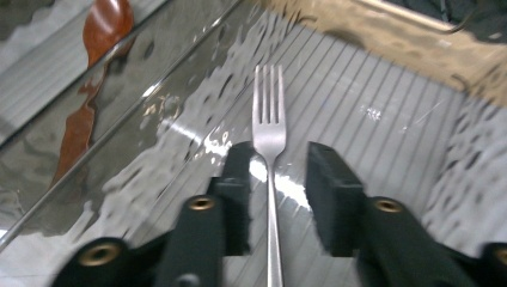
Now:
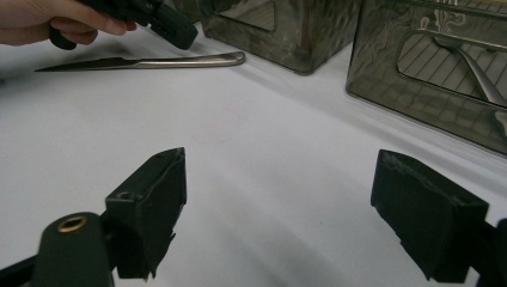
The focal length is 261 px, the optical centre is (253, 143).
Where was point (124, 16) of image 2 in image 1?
out of view
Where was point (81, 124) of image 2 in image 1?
out of view
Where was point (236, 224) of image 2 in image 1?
out of view
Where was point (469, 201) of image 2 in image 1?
on the gripper
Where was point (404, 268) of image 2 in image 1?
out of view
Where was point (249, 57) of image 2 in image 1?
out of view
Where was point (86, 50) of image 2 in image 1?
out of view
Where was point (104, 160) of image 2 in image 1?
out of view
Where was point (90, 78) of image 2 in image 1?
out of view
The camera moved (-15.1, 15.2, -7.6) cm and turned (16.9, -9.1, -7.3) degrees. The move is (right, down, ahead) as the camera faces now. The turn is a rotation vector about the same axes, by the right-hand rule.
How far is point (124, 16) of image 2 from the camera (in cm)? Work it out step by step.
In image 1: out of view, so can't triangulate
Depth by eye ≈ 24.0 cm
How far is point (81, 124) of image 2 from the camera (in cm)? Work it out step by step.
In image 1: out of view, so can't triangulate
Depth by eye ≈ 21.7 cm
